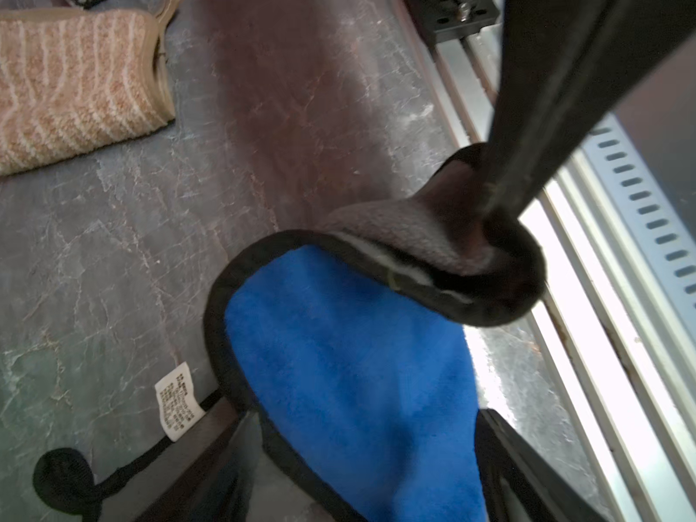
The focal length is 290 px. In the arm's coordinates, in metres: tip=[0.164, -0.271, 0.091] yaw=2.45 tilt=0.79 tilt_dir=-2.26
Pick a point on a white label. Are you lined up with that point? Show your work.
White label: pixel (180, 412)
Where the gripper would land, going straight down: (368, 396)
Gap right in the picture ≈ -0.109 m
Gap up in the picture ≈ -0.007 m
Picture right, in the arm's axes = (cos(yaw), sin(yaw)) = (cos(2.45), sin(2.45)) = (-0.770, 0.638)
Picture up, in the arm's axes = (-sin(yaw), cos(yaw)) = (-0.638, -0.770)
Move = gap right × picture right + gap up × picture up = -0.109 × (-0.770, 0.638) + (-0.007) × (-0.638, -0.770) = (0.088, -0.064) m
New position = tip + move = (0.164, -0.271) + (0.088, -0.064) = (0.252, -0.335) m
Length of the move = √(0.088² + (-0.064)²) = 0.109 m
Lined up (within 0.02 m)? 0.109 ≥ 0.02, so no
